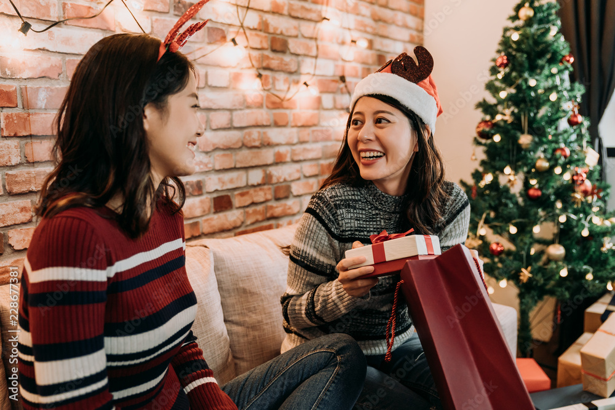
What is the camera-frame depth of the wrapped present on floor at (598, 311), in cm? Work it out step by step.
Edges: (607, 292), (590, 332)
Real size parallel to the image plane ≈ 23.3 cm
Size in the image = √((607 - 590)² + (332 - 292)²) = 43 px
Focal length ≈ 420 px
Distance from the camera = focal length · real size / size in the image = 420 · 23.3 / 43 = 227.6 cm
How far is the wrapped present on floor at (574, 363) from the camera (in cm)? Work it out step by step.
Edges: (584, 332), (571, 385)
Real size parallel to the image plane ≈ 26.4 cm
Size in the image = √((584 - 571)² + (385 - 332)²) = 55 px
Distance from the camera = focal length · real size / size in the image = 420 · 26.4 / 55 = 201.6 cm
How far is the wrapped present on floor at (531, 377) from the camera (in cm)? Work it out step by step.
Edges: (526, 357), (541, 391)
Real size parallel to the image plane ≈ 17.1 cm
Size in the image = √((541 - 526)² + (391 - 357)²) = 37 px
Distance from the camera = focal length · real size / size in the image = 420 · 17.1 / 37 = 194.1 cm
